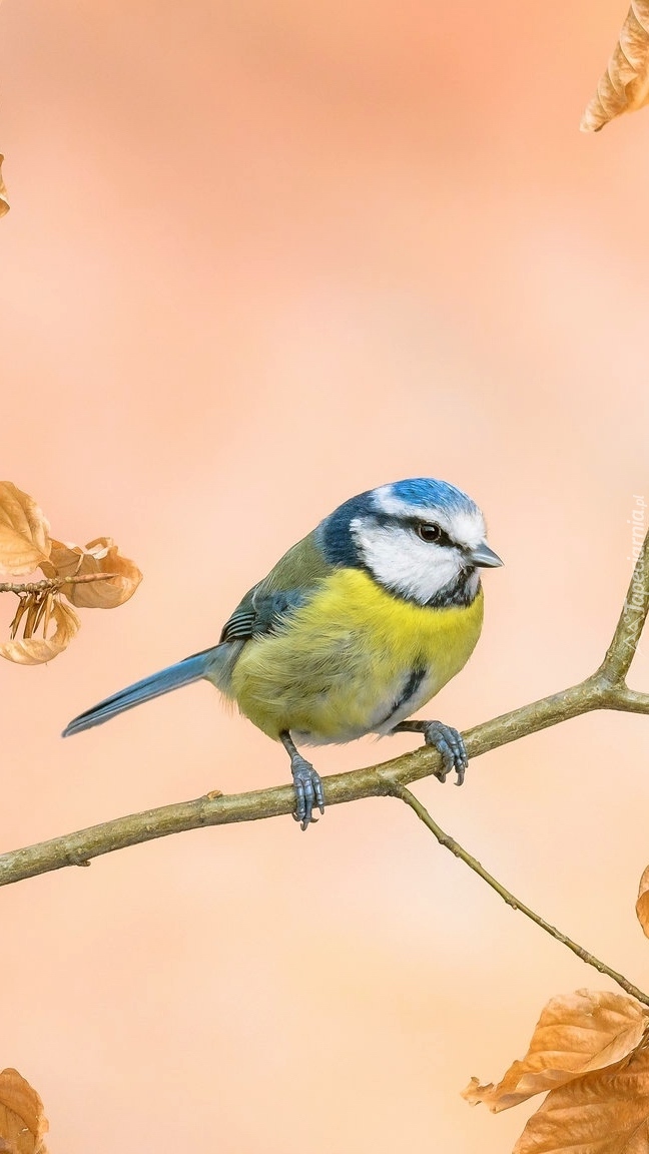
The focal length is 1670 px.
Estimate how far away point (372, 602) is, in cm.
37.7
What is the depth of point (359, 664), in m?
0.373
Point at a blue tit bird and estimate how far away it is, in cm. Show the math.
Position in the image: (348, 629)
Endpoints: (63, 736), (483, 532)
Apparent span = sqrt((483 - 63)**2 + (736 - 532)**2) = 467 px
True span ~ 10.6 cm
Depth = focal length * true span / apparent span = 1670 * 10.6 / 467 = 37.9 cm
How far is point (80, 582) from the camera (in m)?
0.301
